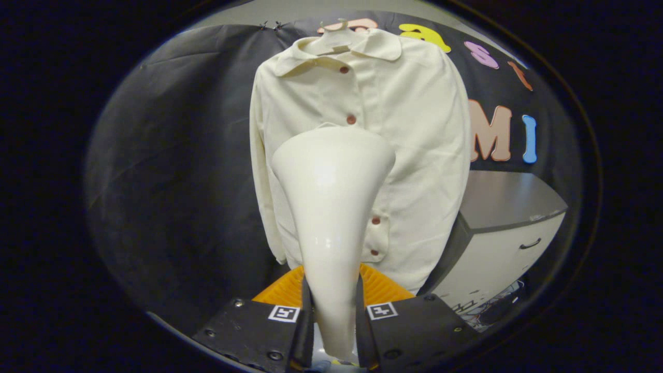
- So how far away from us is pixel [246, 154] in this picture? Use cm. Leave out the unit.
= 50.5
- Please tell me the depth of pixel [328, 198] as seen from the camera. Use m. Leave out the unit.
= 0.096
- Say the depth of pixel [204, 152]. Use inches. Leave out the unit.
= 16.2
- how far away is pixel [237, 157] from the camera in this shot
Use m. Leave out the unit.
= 0.488
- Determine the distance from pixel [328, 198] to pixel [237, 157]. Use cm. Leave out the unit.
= 53.2
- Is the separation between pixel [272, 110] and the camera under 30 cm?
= Yes
